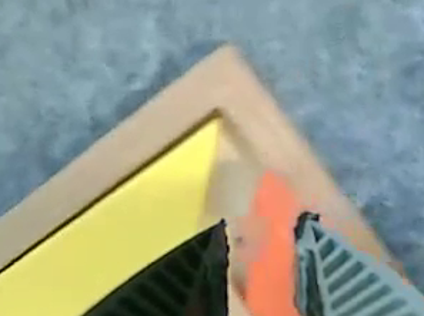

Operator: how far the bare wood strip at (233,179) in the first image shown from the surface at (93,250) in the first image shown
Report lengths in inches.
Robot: 1.4
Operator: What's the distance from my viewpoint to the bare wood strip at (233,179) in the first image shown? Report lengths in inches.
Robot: 5.8
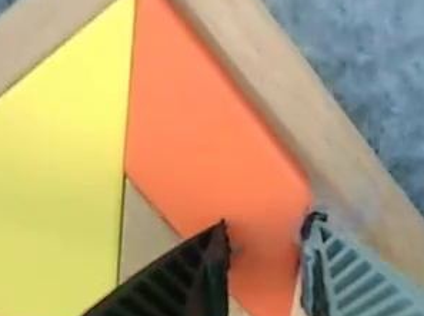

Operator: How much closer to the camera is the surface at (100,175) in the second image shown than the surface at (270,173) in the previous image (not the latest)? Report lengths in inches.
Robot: 1.0
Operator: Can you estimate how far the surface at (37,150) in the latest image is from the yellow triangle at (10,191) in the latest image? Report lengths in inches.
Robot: 0.4
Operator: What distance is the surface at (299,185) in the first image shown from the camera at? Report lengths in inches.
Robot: 5.7
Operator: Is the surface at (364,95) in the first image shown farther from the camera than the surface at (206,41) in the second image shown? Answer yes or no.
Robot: yes
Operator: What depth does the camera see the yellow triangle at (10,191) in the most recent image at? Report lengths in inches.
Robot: 4.8
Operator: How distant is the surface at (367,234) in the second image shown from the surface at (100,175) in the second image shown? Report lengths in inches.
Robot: 2.0
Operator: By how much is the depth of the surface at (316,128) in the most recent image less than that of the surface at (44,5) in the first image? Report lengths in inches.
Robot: 1.4
